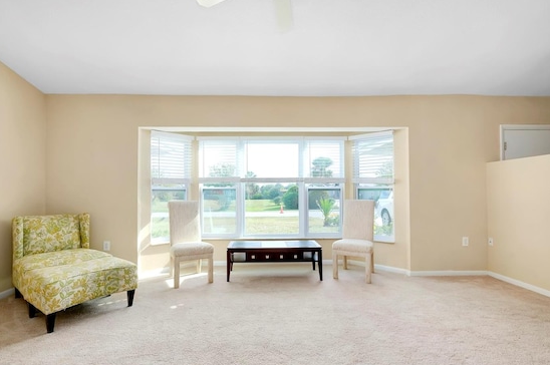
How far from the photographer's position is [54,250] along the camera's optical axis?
303 centimetres

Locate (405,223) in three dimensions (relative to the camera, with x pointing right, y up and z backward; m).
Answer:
(1.84, -0.58, -3.95)

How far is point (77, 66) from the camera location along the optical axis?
307cm

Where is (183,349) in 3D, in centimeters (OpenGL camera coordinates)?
(-67, -123, -197)

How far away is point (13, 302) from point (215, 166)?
2859 millimetres

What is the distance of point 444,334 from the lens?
2.22 m

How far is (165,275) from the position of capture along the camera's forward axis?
12.5 ft

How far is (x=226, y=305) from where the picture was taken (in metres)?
2.77

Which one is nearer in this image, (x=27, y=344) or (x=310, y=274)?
(x=27, y=344)

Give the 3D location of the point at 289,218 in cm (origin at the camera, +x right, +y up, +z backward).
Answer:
(23, -59, -452)

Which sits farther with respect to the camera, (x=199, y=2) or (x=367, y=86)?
(x=367, y=86)

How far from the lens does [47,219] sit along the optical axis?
310 cm

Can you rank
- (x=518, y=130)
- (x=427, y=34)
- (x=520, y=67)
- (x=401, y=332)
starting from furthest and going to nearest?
(x=518, y=130), (x=520, y=67), (x=427, y=34), (x=401, y=332)

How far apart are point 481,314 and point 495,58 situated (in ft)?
8.66

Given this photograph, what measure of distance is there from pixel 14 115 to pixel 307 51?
3.39m

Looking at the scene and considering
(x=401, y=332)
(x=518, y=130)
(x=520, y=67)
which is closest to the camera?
(x=401, y=332)

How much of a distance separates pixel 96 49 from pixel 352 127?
319 cm

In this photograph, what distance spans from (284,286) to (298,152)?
6.96 ft

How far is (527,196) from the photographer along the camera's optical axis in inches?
130

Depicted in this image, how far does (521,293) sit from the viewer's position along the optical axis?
3126mm

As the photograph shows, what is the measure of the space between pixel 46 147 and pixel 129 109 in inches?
46.9

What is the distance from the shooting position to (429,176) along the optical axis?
389cm
